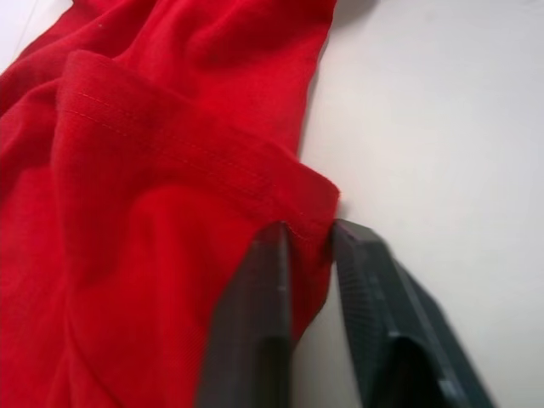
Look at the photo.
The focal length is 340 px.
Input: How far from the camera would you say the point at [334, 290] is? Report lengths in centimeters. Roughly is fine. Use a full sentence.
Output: Relative to the camera, the point at [334, 290] sits at a depth of 9 cm.
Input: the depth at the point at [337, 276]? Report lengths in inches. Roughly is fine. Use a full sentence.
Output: The point at [337, 276] appears at a camera distance of 3 in.
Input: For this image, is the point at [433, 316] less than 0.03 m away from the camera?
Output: no
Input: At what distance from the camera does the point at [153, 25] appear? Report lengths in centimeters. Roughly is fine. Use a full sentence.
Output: The point at [153, 25] has a depth from the camera of 14 cm.
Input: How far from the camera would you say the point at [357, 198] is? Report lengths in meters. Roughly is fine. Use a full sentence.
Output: Measured from the camera, the point at [357, 198] is 0.10 m away.
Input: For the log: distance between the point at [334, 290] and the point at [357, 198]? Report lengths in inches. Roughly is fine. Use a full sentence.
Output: From the point at [334, 290] to the point at [357, 198] it is 1 in.
